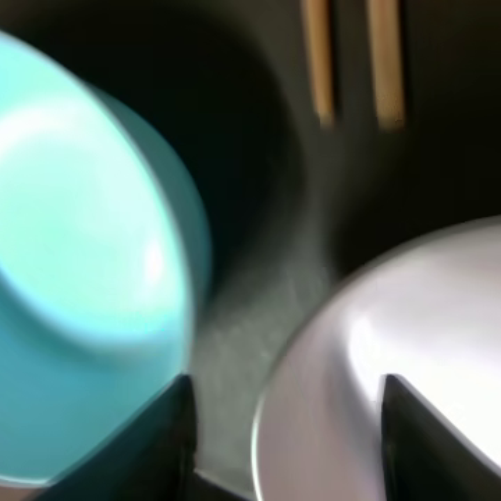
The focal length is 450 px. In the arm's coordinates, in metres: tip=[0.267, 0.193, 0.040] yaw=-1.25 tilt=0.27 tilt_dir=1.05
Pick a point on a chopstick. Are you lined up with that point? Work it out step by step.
Chopstick: pixel (319, 50)
Where the gripper would land: (308, 333)
Gap right in the picture ≈ 0.001 m
Gap up in the picture ≈ 0.080 m
Picture right, in the arm's axes = (cos(yaw), sin(yaw)) = (cos(-1.25), sin(-1.25)) = (0.315, -0.949)
Picture up, in the arm's axes = (-sin(yaw), cos(yaw)) = (0.949, 0.315)
Move = gap right × picture right + gap up × picture up = 0.001 × (0.315, -0.949) + 0.080 × (0.949, 0.315) = (0.076, 0.024) m
Goal = tip + move = (0.267, 0.193) + (0.076, 0.024) = (0.343, 0.217) m
Length of the move = √(0.076² + 0.024²) = 0.080 m
Lined up (within 0.02 m)? 0.080 ≥ 0.02, so no
